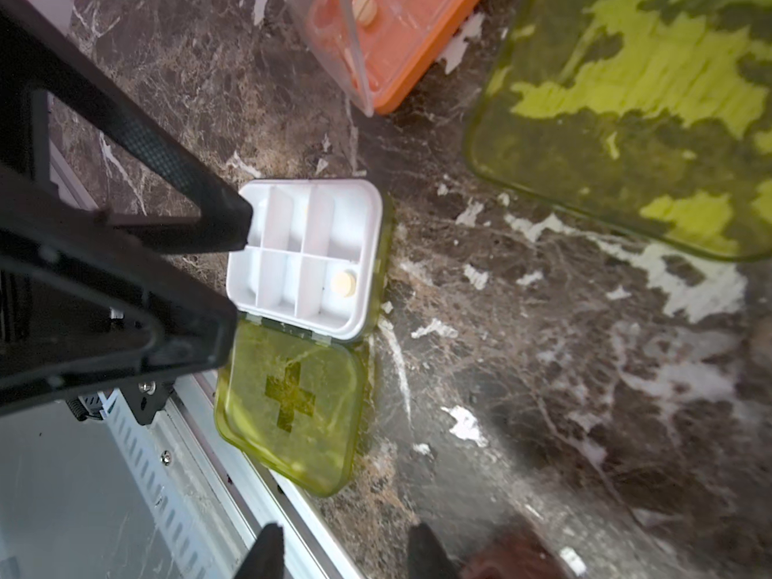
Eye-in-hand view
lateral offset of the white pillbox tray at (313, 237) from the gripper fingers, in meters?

left: 0.014

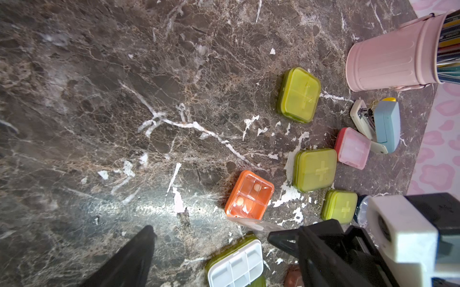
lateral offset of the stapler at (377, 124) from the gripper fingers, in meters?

right: 0.312

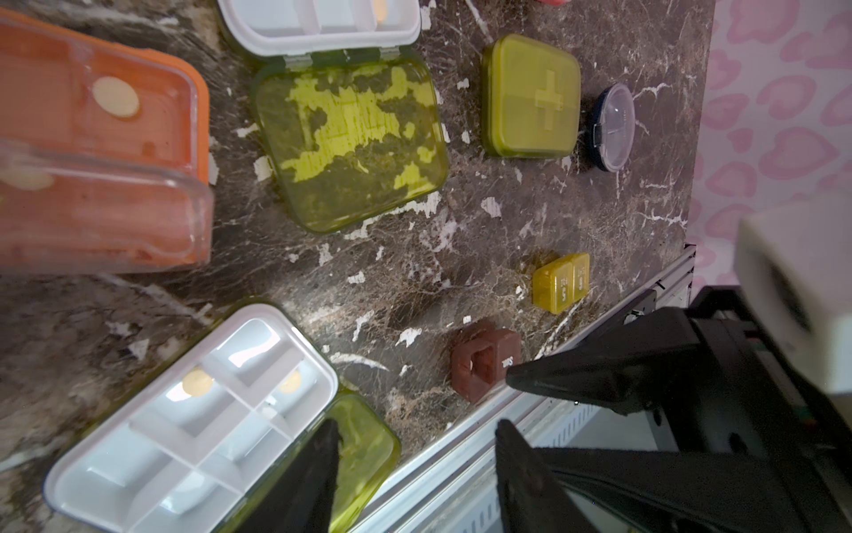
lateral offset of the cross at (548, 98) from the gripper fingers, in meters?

right: 0.096

